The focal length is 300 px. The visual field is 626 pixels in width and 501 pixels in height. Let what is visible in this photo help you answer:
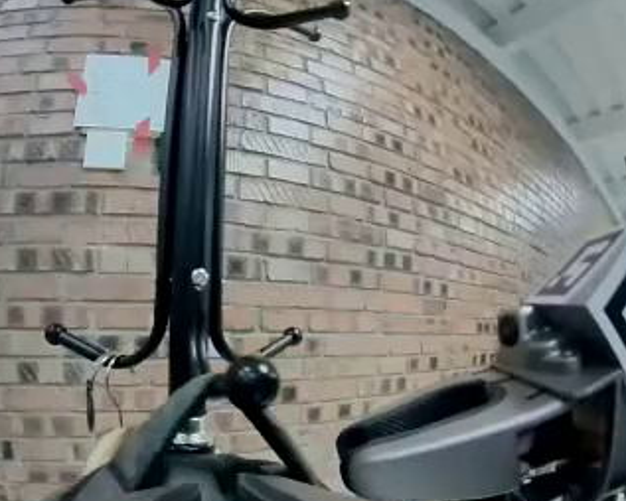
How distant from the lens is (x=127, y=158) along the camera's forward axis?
552 millimetres

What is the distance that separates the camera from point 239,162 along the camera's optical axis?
682 mm

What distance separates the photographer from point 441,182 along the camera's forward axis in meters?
1.06

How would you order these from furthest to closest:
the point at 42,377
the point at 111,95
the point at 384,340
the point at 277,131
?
the point at 384,340
the point at 277,131
the point at 111,95
the point at 42,377

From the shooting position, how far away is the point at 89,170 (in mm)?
508

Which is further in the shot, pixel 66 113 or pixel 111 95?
pixel 111 95

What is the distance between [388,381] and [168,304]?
2.535 ft

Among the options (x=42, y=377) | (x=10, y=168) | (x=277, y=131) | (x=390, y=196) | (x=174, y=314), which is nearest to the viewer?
(x=174, y=314)

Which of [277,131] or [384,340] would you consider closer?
[277,131]

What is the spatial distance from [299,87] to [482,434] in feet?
2.87

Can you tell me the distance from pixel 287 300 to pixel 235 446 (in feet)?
1.19

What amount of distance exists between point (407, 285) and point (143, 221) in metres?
0.72

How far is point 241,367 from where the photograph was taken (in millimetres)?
98

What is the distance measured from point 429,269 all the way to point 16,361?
1108 millimetres

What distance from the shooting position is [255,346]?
62.7 cm

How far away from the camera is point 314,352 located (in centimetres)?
70.4

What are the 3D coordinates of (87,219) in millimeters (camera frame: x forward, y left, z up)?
(490, 429, 87)

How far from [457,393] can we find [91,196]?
2.134 feet

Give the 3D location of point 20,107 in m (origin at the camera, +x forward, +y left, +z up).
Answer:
(0.448, 0.576, 0.367)

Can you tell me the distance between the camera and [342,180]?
2.709 ft

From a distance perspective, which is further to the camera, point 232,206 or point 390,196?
point 390,196

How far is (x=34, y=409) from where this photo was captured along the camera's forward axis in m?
0.35

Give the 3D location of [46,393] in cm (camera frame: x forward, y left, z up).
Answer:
(37.5, 51.0, -25.6)
